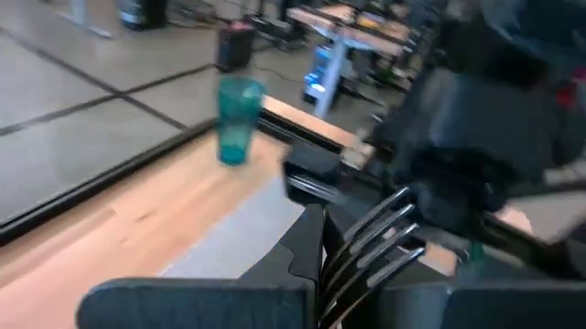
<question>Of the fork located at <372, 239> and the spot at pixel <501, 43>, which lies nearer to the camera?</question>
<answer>the fork located at <372, 239></answer>
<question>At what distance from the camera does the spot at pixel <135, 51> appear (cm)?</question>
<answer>about 289.0 centimetres</answer>
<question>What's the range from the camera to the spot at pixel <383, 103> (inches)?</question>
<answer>about 112.8 inches</answer>
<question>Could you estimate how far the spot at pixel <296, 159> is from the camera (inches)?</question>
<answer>about 7.3 inches</answer>
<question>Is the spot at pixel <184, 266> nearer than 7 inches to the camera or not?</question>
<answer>no</answer>
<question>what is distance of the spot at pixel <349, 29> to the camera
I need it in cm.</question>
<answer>about 174.1 centimetres</answer>
